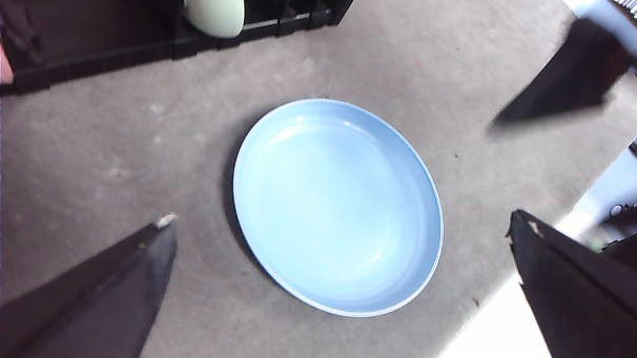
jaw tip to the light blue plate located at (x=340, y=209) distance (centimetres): 31.2
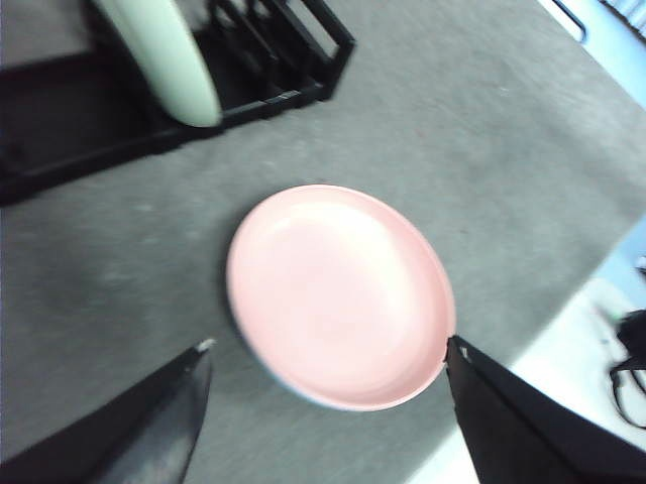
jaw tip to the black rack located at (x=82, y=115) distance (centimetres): 37.8
